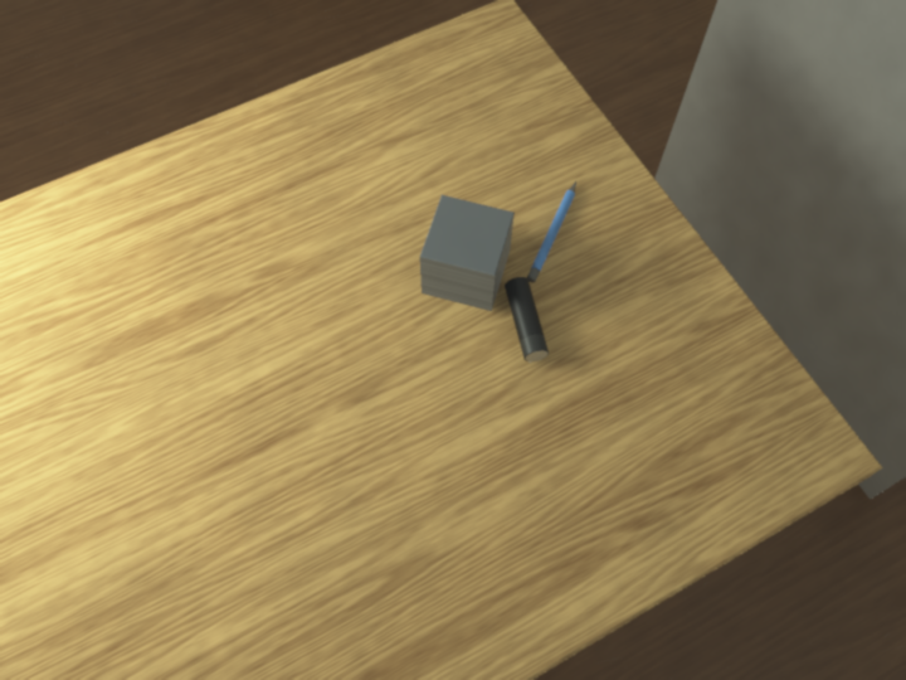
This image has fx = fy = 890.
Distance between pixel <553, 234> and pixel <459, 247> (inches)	4
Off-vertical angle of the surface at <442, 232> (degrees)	90
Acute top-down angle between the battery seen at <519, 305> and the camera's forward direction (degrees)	13
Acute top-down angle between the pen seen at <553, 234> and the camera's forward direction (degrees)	23
